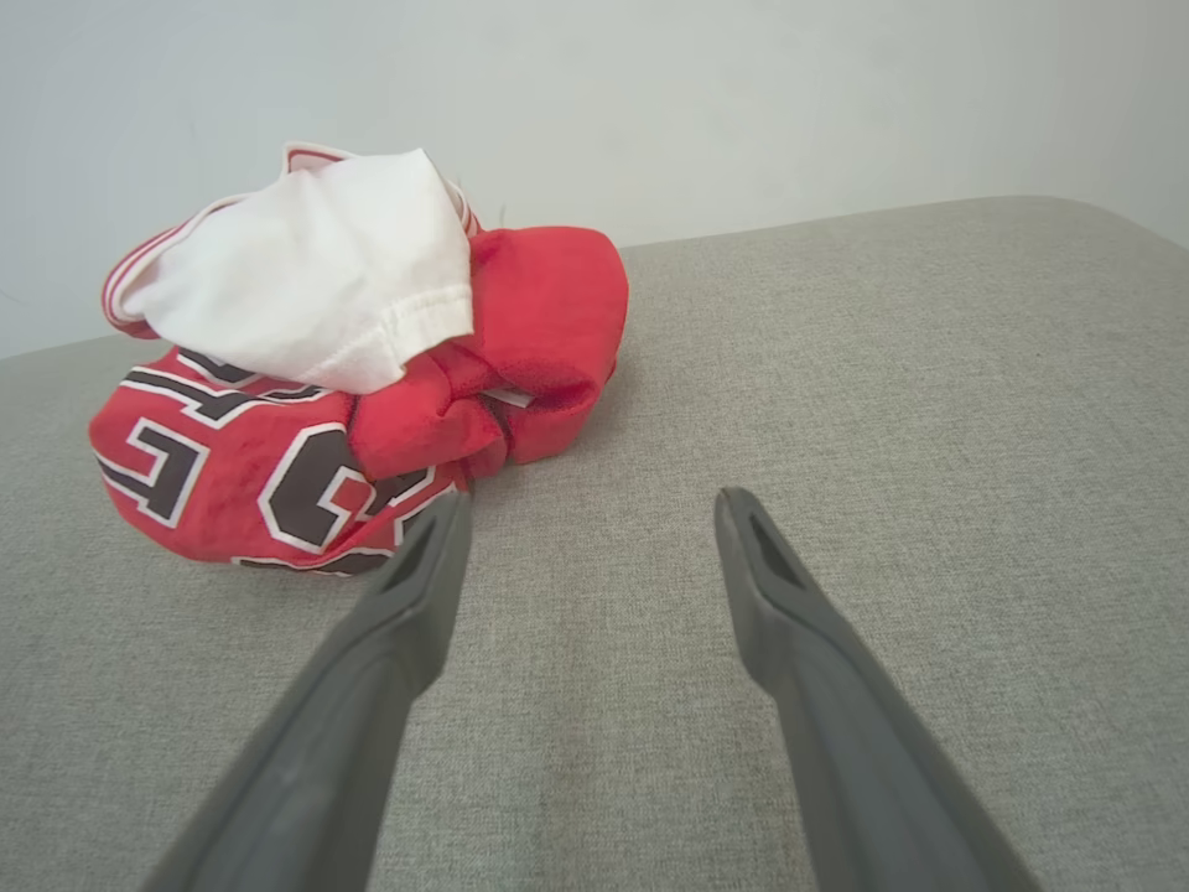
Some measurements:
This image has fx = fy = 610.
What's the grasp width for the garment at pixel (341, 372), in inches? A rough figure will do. 4 inches
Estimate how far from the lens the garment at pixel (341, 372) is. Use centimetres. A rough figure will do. 20 centimetres
